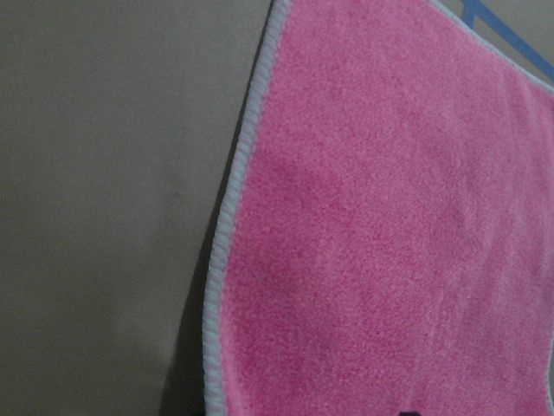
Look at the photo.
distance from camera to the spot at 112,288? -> 5.4 inches
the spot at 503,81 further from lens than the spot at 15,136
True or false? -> true
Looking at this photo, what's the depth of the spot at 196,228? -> 6.0 inches
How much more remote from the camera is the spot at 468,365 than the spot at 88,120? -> 3.2 inches
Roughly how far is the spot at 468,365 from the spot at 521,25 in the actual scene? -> 8.3 inches
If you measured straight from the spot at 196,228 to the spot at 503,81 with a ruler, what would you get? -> 8.0 inches
